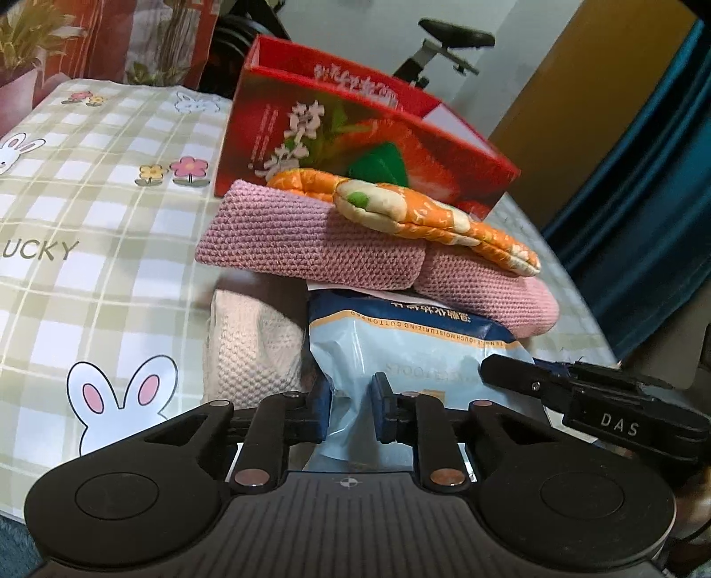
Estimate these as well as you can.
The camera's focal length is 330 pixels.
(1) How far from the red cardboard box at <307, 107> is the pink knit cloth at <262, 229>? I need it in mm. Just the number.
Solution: 133
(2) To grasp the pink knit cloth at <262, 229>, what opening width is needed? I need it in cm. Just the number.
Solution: 4.5
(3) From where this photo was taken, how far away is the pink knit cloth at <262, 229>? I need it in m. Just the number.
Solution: 0.172
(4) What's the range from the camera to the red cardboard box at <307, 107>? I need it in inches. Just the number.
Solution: 9.2
